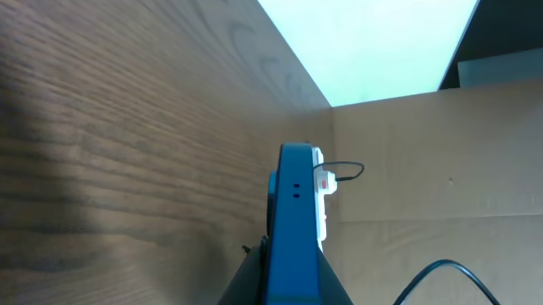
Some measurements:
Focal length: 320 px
If I drew a straight line from pixel (171,101) to the phone near (293,239), how long would it be? Answer in mm.
236 millimetres
is the phone near (293,239) closer than 40 millimetres to the camera
Nope
Which object has the greater depth, pixel (6,163) or pixel (406,221)?
Pixel (406,221)
What's the z-distance of pixel (171,101) from the camera? Answer in mm.
286 millimetres
In this picture, how far from the camera is pixel (434,147)? Answer in mm.
1009 millimetres
Find the distance between pixel (221,1) and pixel (434,147). Answer in mm.
866 millimetres
